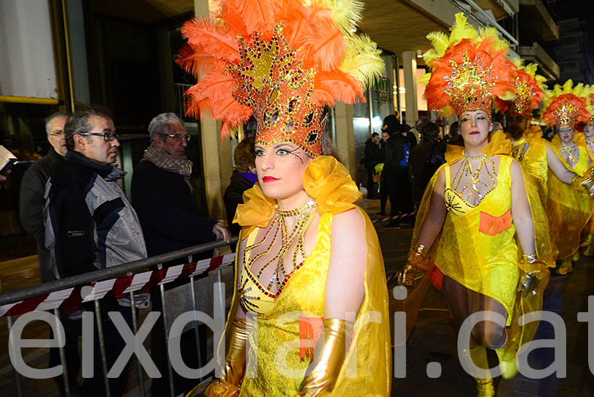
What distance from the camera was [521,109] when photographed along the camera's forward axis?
15.5 ft

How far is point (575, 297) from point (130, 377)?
487 centimetres

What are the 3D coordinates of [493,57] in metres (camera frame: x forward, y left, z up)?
(3.58, -1.57, 1.13)

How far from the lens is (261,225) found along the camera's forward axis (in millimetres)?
1935

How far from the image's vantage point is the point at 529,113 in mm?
5032

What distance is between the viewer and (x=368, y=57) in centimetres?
176

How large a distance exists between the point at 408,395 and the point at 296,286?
2237 mm

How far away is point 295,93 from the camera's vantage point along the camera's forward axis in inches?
66.1

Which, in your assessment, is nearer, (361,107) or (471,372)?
(471,372)

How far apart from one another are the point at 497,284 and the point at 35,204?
3870mm

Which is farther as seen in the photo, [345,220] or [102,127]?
[102,127]

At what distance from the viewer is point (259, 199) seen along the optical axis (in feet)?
6.50

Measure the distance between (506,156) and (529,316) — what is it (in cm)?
117

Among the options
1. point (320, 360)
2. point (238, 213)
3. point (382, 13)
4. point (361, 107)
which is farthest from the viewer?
point (361, 107)

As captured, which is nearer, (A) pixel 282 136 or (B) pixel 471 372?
(A) pixel 282 136

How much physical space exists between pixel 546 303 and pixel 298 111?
469 centimetres

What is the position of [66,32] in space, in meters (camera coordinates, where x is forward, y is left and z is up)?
(7.67, 3.88, 2.80)

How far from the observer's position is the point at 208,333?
4619mm

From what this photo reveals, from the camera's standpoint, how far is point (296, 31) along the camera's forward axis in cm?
165

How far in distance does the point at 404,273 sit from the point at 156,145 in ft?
6.97

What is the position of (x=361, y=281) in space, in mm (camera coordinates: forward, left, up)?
(1556, -222, -286)

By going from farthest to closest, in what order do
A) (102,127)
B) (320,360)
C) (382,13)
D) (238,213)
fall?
(382,13), (102,127), (238,213), (320,360)

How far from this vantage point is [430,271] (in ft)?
11.7
